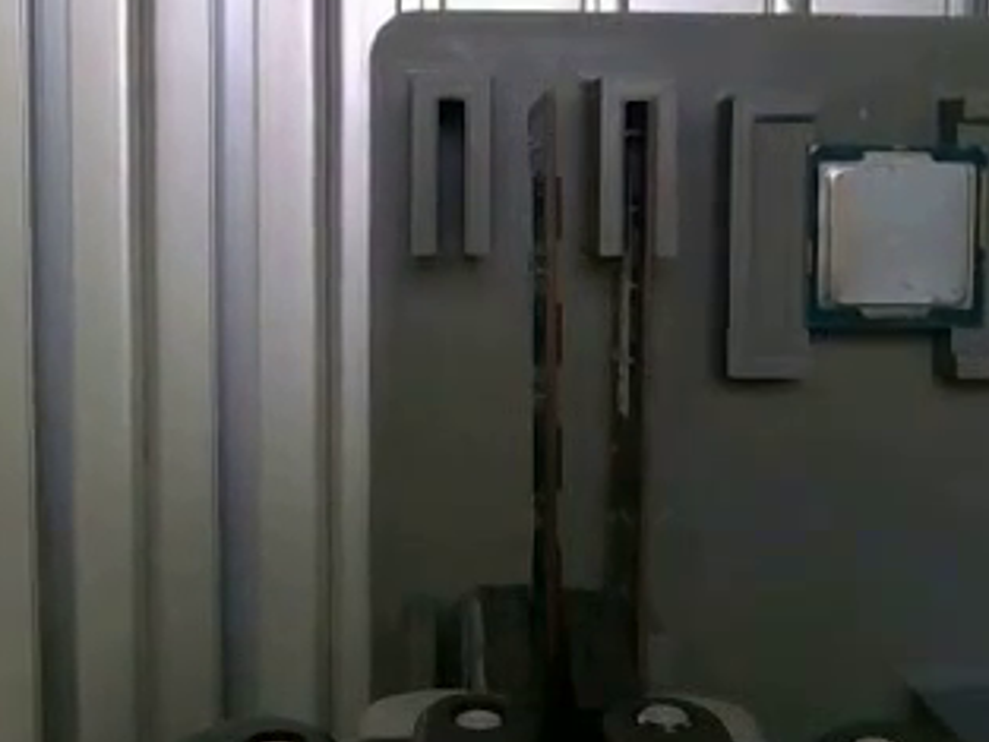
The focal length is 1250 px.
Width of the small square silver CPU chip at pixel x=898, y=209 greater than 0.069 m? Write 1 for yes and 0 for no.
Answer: 0
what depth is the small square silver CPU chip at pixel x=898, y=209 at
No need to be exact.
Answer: approx. 10 in
